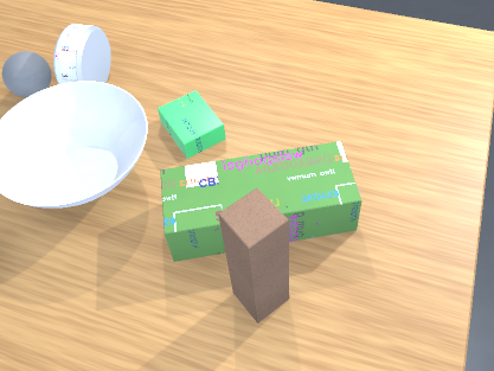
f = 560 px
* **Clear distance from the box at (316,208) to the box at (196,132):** 51 mm
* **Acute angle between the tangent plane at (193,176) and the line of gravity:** 90°
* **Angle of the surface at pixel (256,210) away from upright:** 90°
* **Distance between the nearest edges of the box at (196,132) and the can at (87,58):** 91 mm
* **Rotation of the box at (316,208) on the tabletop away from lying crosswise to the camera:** 9°
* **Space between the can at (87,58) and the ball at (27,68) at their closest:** 25 mm
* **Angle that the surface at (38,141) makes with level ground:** 51°
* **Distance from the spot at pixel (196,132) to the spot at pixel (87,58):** 161 mm
